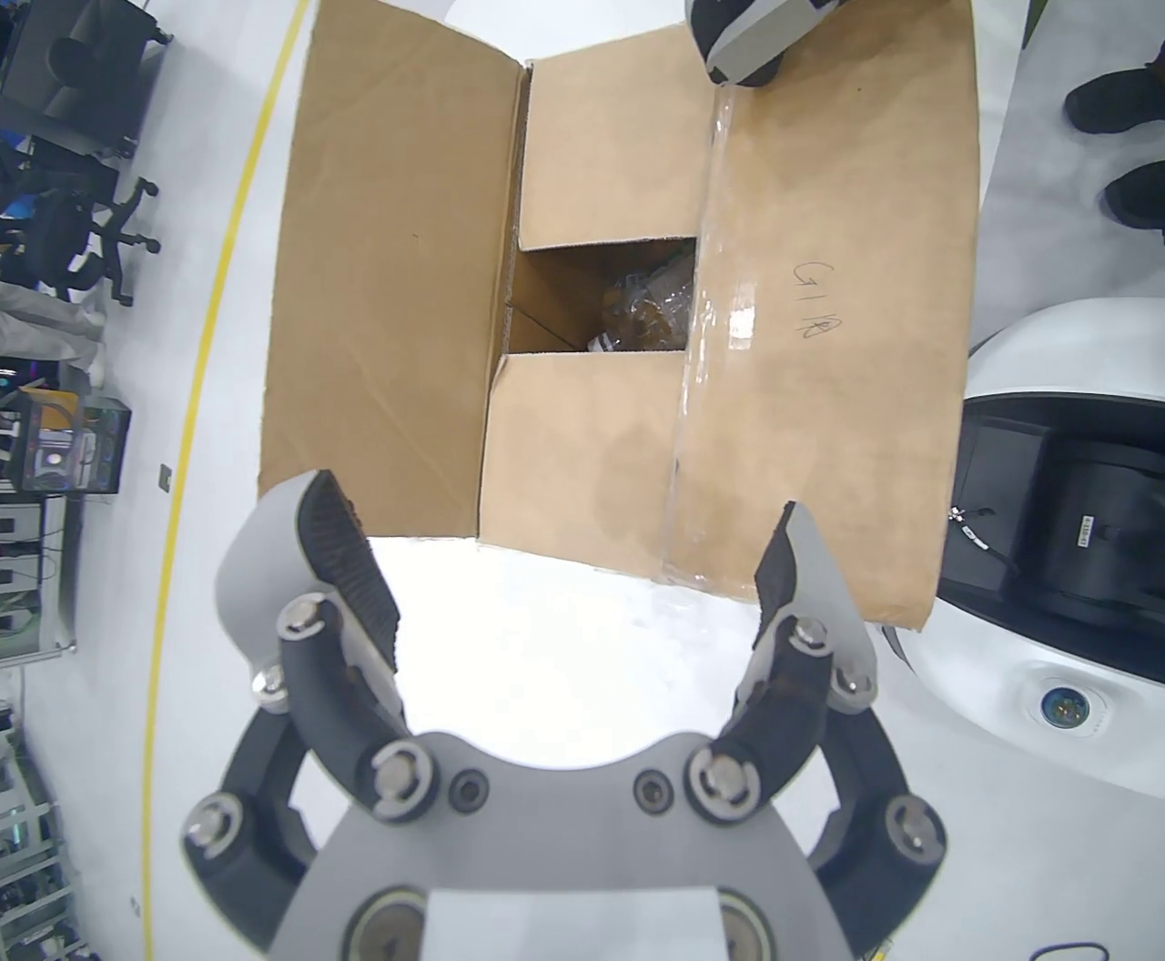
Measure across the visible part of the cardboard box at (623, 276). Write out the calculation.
Physical size ≈ 30.5 cm
Endpoints: (600, 566), (644, 34)
Size in the image = √((644 - 600)² + (566 - 34)²) = 534 px
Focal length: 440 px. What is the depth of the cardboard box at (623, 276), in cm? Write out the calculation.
Distance = focal length · physical size / size in the image = 440 · 30.5 / 534 = 25.1 cm
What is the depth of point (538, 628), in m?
0.444
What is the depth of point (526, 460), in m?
0.257
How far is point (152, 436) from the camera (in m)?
2.000
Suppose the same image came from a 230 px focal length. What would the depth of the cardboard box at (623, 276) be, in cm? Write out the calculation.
Distance = focal length · physical size / size in the image = 230 · 30.5 / 534 = 13.1 cm
